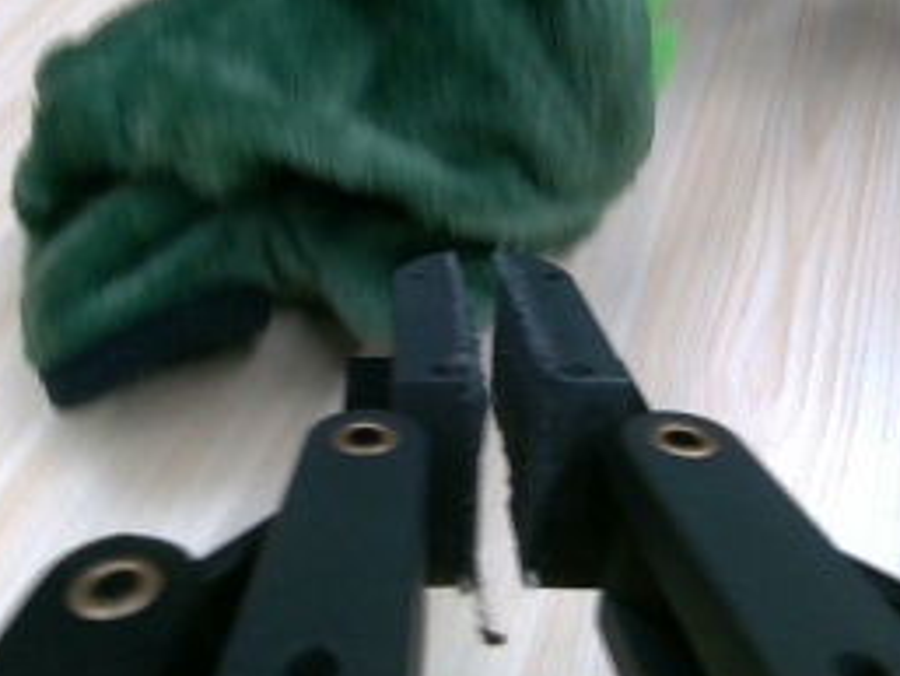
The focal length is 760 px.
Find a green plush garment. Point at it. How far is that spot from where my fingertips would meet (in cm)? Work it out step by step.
Where the fingertips would meet: at (474, 320), depth ~ 11.4 cm
Green plush garment: at (365, 99), depth ~ 17.5 cm
Ahead = object depth - fingertip depth = 17.5 - 11.4 = 6.1 cm
Right of the fingertips ~ -2.0 cm
Down from the fingertips ~ -4.7 cm
Straight-line distance = sqrt(ahead**2 + right**2 + down**2) = sqrt(6.1**2 + (-2.0)**2 + (-4.7)**2) = 8.0 cm
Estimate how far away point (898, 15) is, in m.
0.300
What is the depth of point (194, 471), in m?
0.174
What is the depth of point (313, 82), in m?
0.172
